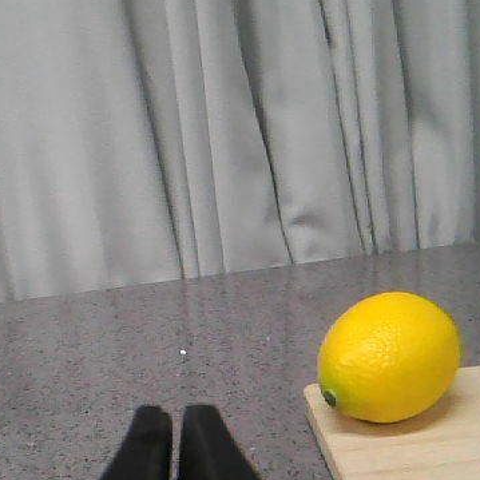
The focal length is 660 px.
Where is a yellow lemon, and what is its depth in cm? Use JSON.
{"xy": [388, 358], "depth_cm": 34.3}
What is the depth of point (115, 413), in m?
0.457
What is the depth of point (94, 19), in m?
0.650
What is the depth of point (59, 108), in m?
0.682
